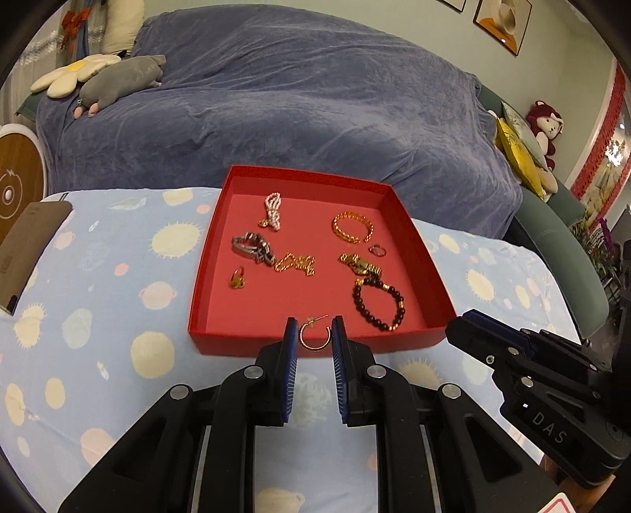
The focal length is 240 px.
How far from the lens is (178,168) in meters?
0.66

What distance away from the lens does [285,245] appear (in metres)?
0.29

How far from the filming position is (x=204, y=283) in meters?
0.20

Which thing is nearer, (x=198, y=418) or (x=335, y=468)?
(x=198, y=418)

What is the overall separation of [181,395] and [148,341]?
0.520 ft

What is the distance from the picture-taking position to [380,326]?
242mm

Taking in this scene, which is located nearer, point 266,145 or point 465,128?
point 266,145

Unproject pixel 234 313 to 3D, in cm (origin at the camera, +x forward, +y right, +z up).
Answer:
(22.0, -7.8, -4.6)

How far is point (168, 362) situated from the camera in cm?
17.1

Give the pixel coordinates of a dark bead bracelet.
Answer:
(379, 303)

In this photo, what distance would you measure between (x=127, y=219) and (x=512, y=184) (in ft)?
4.74

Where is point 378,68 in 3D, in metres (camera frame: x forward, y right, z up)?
(0.851, 0.291, 0.933)

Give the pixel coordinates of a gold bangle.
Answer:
[352, 228]

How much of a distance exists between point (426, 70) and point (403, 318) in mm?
1409

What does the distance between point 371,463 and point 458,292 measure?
0.26 meters

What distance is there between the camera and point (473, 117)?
39.37 inches

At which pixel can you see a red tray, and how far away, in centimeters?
[394, 343], 20.7 centimeters

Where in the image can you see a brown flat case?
[27,252]

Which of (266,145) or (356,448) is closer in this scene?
(356,448)

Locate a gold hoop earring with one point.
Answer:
[314, 335]

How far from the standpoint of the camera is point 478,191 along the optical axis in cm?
82.4

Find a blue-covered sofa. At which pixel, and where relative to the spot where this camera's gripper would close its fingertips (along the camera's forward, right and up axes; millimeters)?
(275,117), offset (502, -123, 478)

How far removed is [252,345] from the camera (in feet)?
0.56
